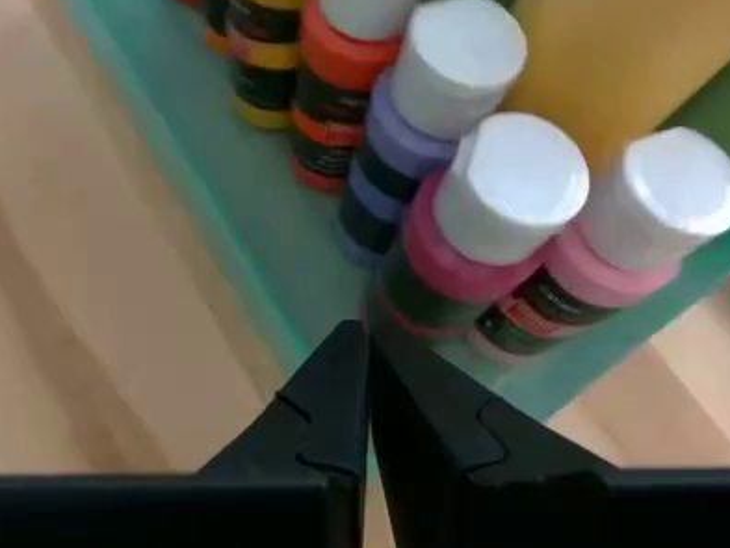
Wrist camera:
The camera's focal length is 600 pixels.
Give me the depth of the spot at (379, 528). Use a full sentence.
=> The spot at (379, 528) appears at a camera distance of 7.3 in.
Give me the depth of the spot at (591, 123). Use a full sentence.
=> The spot at (591, 123) appears at a camera distance of 5.7 in.
Give me the depth of the spot at (15, 13). Use a full sentence.
=> The spot at (15, 13) appears at a camera distance of 9.0 in.
Give me the depth of the spot at (134, 363). Use a full sentence.
=> The spot at (134, 363) appears at a camera distance of 7.4 in.
Give me the depth of the spot at (296, 448). Use a full sentence.
=> The spot at (296, 448) appears at a camera distance of 2.5 in.
